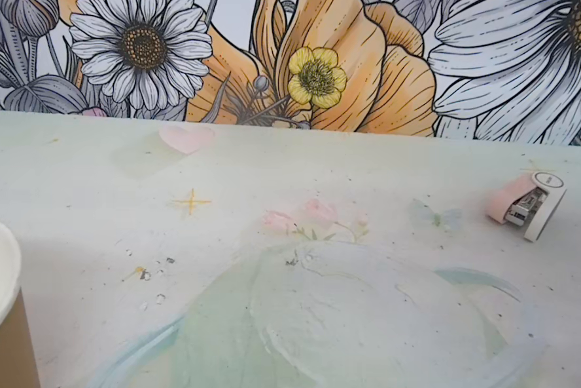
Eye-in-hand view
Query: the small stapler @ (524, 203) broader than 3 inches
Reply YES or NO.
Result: NO.
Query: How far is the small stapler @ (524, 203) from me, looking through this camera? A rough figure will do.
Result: 13 inches.
